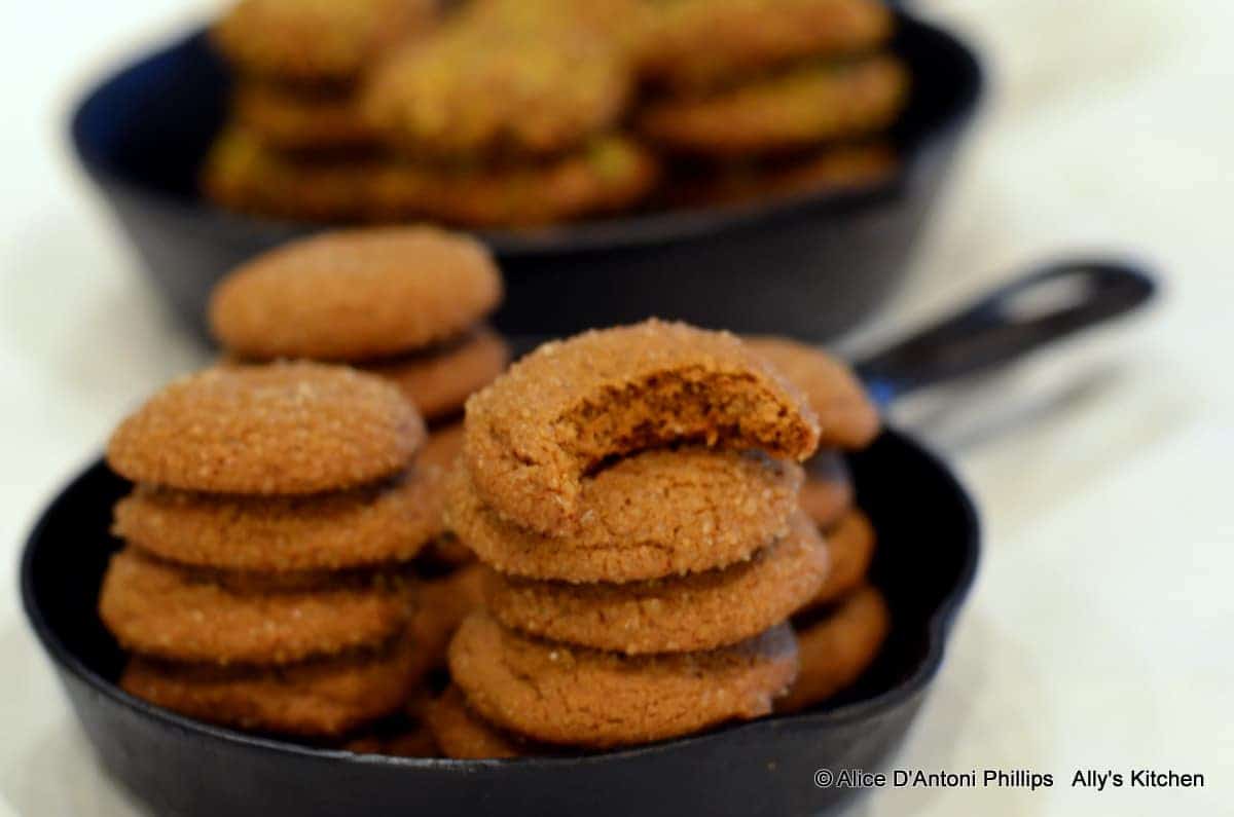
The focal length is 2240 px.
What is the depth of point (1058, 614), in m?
0.390
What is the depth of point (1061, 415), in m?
0.461
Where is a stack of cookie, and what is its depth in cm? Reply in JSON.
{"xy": [629, 543], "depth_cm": 30.4}
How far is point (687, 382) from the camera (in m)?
0.305
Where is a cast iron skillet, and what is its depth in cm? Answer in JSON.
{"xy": [553, 265], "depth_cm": 43.8}
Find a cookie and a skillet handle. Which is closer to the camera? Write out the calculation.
Cookie: pixel (642, 518), depth ≈ 30.5 cm
Skillet handle: pixel (1008, 324), depth ≈ 44.3 cm
Comparison: 30.5 < 44.3
Closer: cookie
